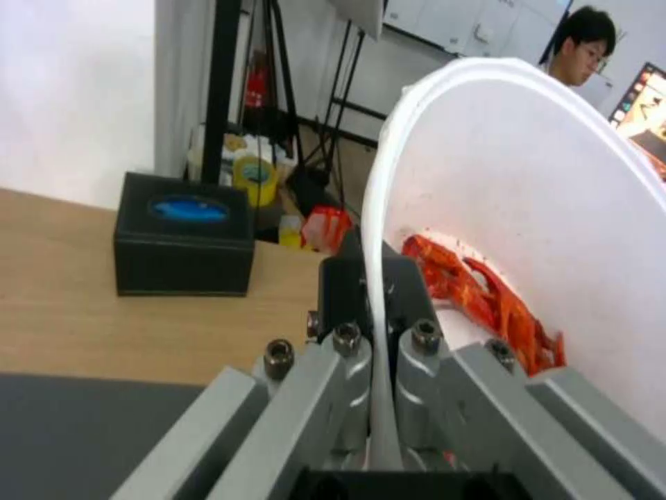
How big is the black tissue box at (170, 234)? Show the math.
Actual span ≈ 20.4 cm
Endpoints: (114, 234), (254, 234)
Apparent span = 254 - 114 = 140 px
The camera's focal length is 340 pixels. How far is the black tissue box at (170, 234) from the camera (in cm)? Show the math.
Distance from the camera = focal length · actual span / apparent span = 340 · 20.4 / 140 = 49.5 cm
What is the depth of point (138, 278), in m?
0.518
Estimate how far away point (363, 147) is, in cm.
318.6
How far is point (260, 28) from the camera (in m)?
2.438
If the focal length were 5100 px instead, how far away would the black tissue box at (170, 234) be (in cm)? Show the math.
Distance from the camera = focal length · actual span / apparent span = 5100 · 20.4 / 140 = 743.1 cm
